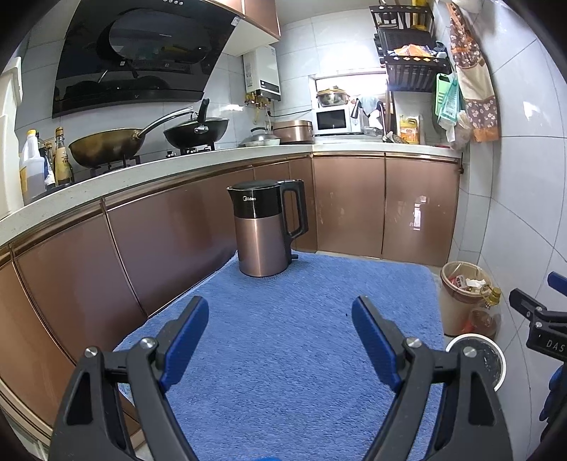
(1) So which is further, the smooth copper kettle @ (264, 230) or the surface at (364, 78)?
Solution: Between the smooth copper kettle @ (264, 230) and the surface at (364, 78), the greater distance from the camera belongs to the surface at (364, 78).
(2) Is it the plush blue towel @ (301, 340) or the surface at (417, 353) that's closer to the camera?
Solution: Between the surface at (417, 353) and the plush blue towel @ (301, 340), the nearer to the camera turns out to be the surface at (417, 353).
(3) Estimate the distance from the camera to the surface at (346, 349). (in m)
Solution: Measured from the camera, the surface at (346, 349) is 0.322 m away.
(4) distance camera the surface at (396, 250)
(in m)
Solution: The image puts the surface at (396, 250) at a depth of 1.212 m.
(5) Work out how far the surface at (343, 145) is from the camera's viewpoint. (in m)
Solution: The depth at the surface at (343, 145) is 1.144 m.
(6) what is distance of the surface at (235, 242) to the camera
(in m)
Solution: The depth of the surface at (235, 242) is 0.768 m.
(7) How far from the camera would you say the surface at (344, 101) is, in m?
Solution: The depth of the surface at (344, 101) is 1.471 m.
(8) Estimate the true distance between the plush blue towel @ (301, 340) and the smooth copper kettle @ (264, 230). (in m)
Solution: Going straight from the plush blue towel @ (301, 340) to the smooth copper kettle @ (264, 230) covers 0.286 m.
